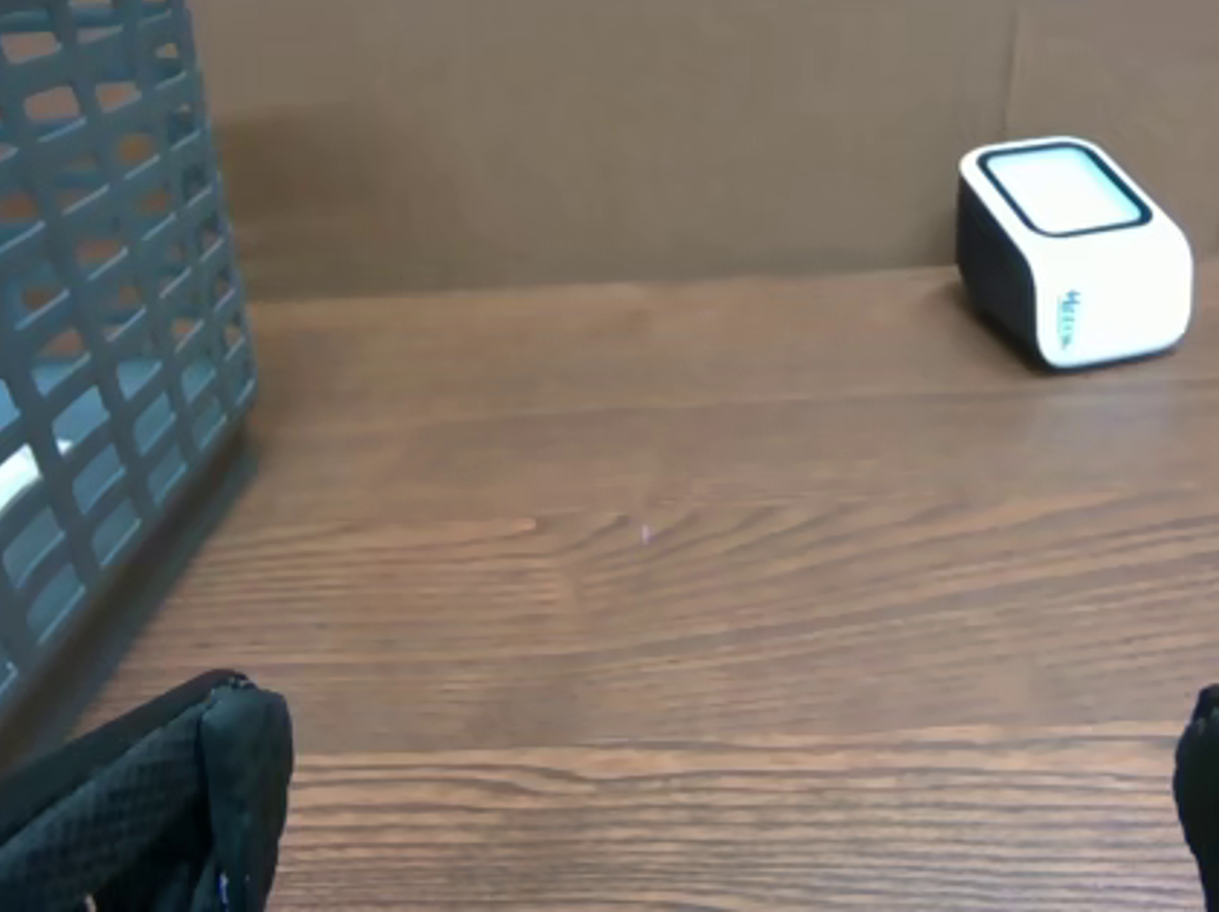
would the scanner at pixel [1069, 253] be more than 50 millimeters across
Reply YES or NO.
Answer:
YES.
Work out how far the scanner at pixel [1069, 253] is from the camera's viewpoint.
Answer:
I'd say 46.4 centimeters.
